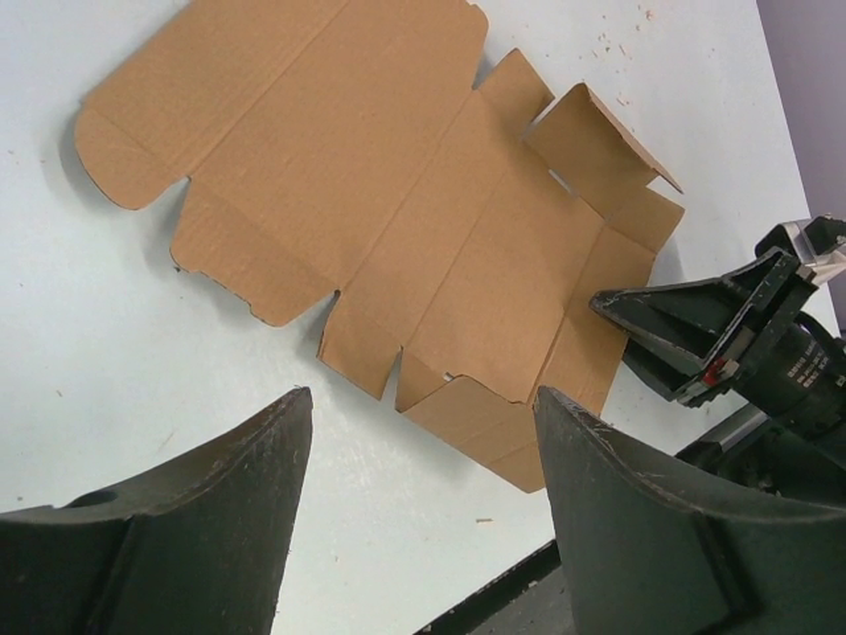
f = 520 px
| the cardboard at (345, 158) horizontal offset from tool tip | 4 centimeters left |
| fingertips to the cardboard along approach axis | 17 centimeters |
